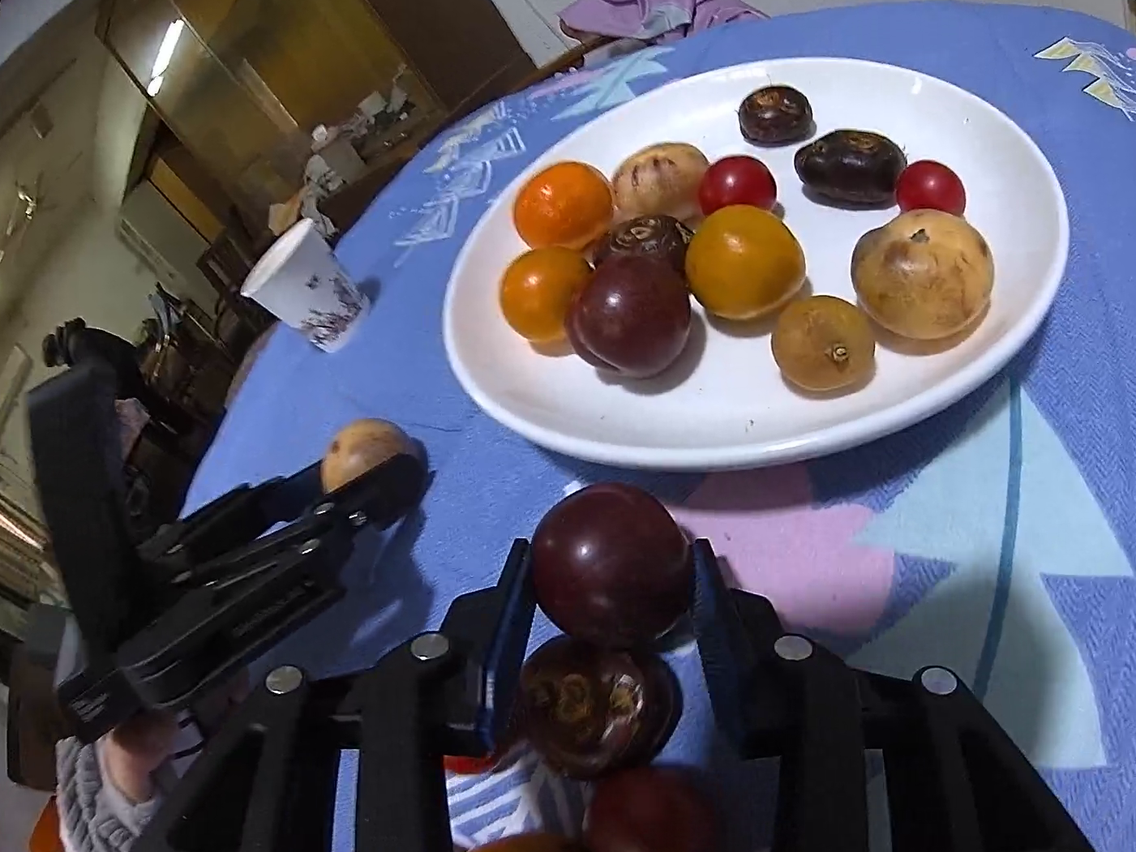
**Question:** Would pushing the dark brown fruit at pixel (608,556) toward the small red tomato at pixel (928,183) send it rightward in this image?
**Answer:** yes

**Question:** If you spun the picture half a turn, which of the dark brown fruit at pixel (608,556) or the small red tomato at pixel (928,183) would sit lower in the frame?
**Answer:** the small red tomato

**Question:** When shrinking the frame from the left edge only, which survives the crop longest, the small red tomato at pixel (928,183) or the dark brown fruit at pixel (608,556)?
**Answer:** the small red tomato

